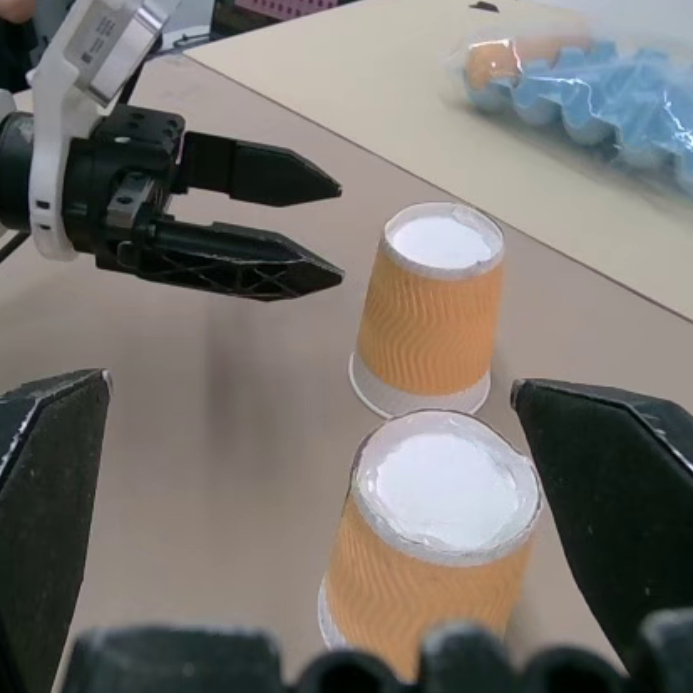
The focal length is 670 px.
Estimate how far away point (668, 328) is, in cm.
34.5
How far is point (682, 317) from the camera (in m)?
0.354
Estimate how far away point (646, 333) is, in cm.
34.3
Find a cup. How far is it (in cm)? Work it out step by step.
Position in the image: (441, 508)
Edges: (340, 521), (523, 569)
Size in pixels = sqrt((523 - 340)^2 + (569 - 521)^2) = 189 px
Actual size ≈ 5.3 cm
Depth = focal length * actual size / size in pixels = 670 * 5.3 / 189 = 18.8 cm
